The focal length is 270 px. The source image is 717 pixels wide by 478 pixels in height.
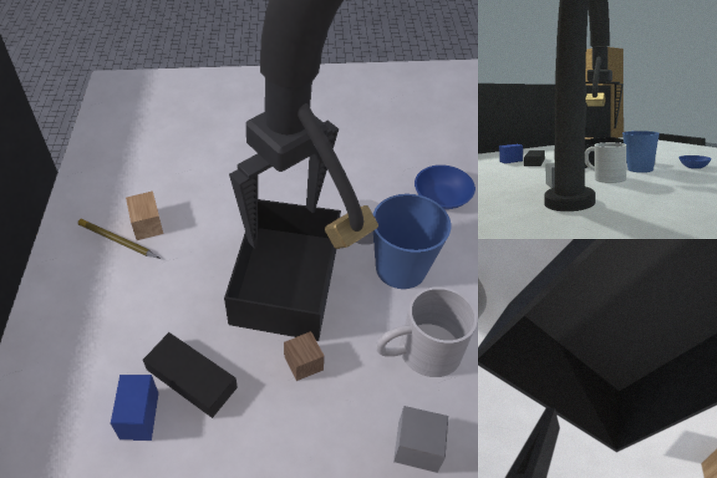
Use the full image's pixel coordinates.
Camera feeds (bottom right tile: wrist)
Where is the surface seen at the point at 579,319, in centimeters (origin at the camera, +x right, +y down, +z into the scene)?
(-1.2, -2.7, 19.3)

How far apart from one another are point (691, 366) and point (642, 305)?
0.181 feet

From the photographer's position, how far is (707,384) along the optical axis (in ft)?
0.546

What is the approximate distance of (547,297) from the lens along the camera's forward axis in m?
0.185

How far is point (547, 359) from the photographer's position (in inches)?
7.43

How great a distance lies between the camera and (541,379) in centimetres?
17.5

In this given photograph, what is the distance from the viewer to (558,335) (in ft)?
0.669

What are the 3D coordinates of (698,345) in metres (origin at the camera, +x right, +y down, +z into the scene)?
(0.075, -0.010, 0.196)

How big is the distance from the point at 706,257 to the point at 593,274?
6.9cm

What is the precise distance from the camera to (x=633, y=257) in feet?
0.530

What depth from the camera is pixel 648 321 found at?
189mm

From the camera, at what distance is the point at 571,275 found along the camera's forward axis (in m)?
0.173

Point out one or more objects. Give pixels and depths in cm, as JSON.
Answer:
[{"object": "bin", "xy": [664, 328], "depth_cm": 19.1}]
